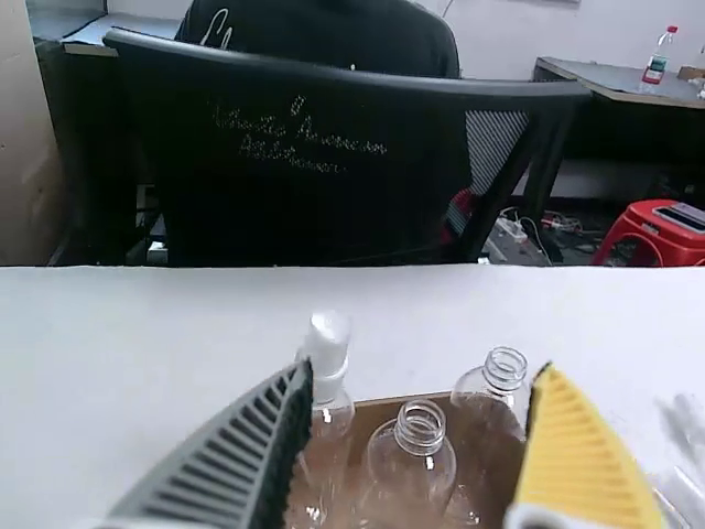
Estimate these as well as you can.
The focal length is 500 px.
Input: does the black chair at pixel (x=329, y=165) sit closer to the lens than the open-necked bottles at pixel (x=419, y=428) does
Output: no
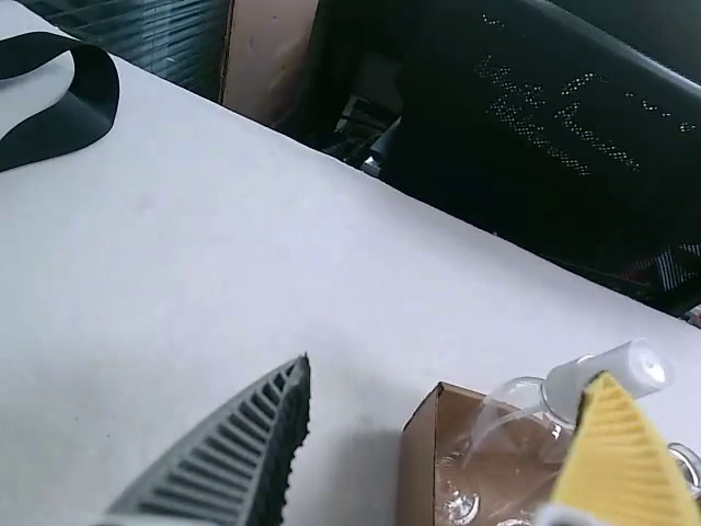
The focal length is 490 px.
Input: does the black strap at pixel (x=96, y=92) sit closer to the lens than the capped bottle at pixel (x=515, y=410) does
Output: no
